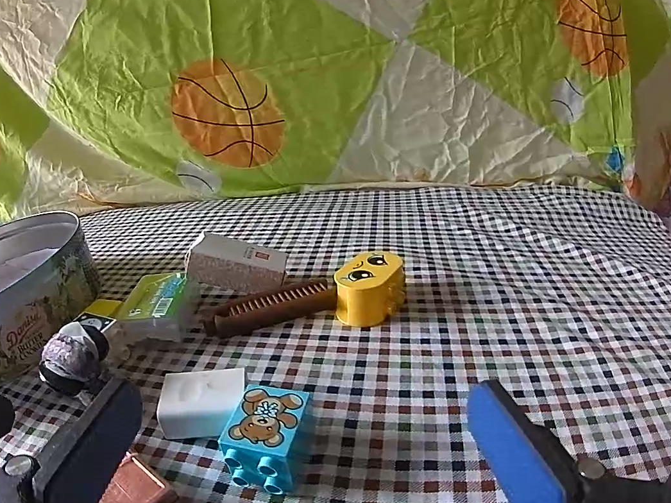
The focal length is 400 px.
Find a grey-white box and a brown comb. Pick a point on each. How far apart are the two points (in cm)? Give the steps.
Grey-white box: at (235, 263), depth ≈ 29.7 cm
Brown comb: at (267, 308), depth ≈ 27.7 cm
Offset across the image ≈ 4.1 cm
Depth offset = 29.7 - 27.7 = 2.0 cm
Straight-line distance = √(offset across the image² + depth offset²) = √(4.1² + 2.0²) = 4.6 cm
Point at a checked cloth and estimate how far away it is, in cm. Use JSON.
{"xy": [524, 314], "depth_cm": 25.4}
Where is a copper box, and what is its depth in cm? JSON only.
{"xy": [133, 500], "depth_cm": 13.7}
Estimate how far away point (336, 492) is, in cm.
15.5
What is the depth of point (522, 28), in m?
0.397
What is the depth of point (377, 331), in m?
0.262
